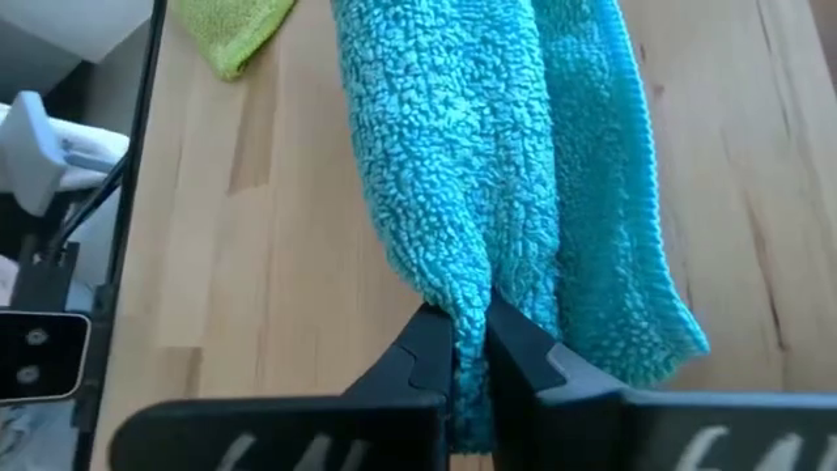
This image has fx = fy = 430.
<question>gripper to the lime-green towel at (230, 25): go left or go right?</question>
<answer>left</answer>
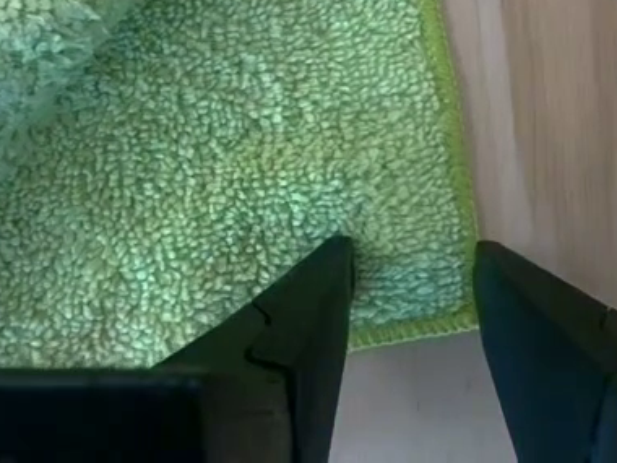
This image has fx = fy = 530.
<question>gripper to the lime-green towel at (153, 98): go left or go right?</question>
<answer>left</answer>
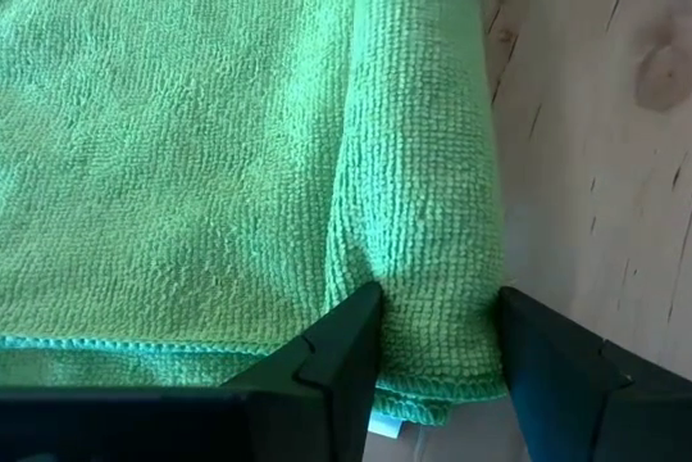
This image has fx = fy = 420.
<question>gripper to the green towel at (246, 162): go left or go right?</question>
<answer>left</answer>
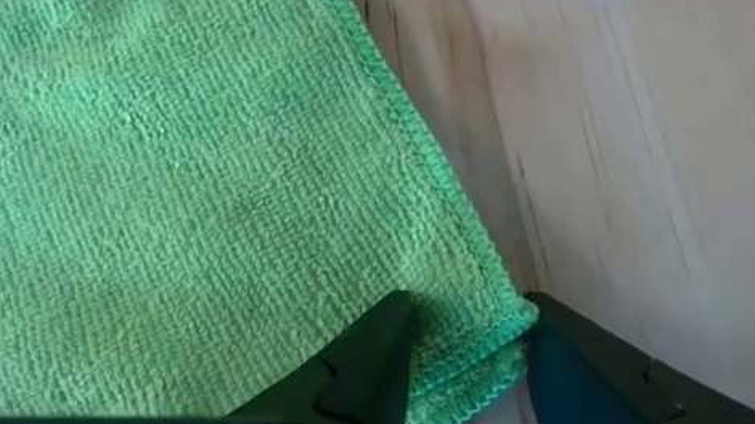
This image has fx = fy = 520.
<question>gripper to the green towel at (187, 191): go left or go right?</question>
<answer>left</answer>
